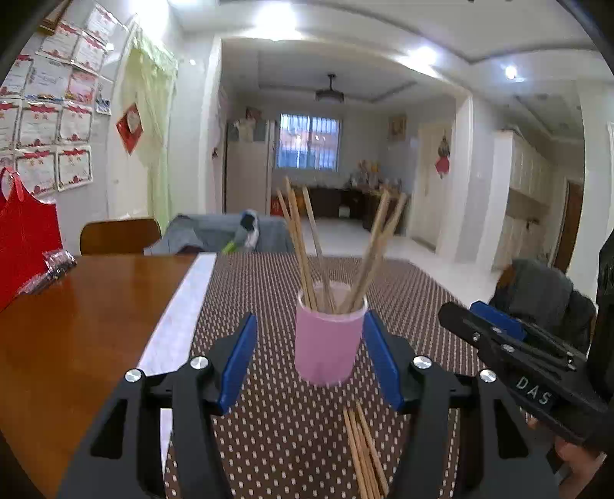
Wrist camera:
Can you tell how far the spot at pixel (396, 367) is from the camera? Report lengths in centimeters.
7
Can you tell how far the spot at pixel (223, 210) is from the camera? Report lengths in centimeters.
336
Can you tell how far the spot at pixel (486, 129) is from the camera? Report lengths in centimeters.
209
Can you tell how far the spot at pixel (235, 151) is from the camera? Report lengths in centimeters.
315
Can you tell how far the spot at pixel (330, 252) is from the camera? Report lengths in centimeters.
279
